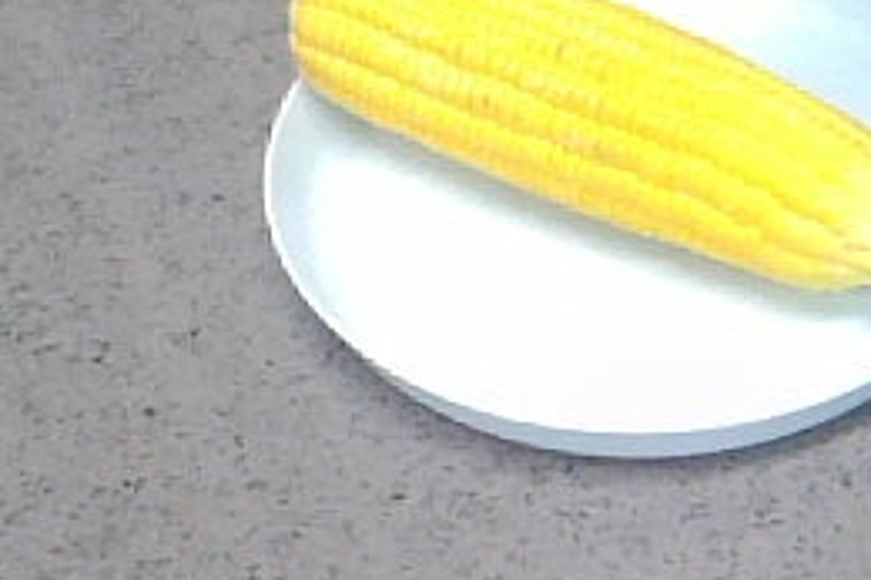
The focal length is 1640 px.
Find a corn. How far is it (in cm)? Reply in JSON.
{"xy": [460, 48], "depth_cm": 37.2}
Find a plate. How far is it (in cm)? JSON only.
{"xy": [551, 330], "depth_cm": 38.0}
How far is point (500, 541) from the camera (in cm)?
34.7
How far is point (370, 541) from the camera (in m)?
0.349
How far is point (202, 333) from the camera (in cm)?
38.8
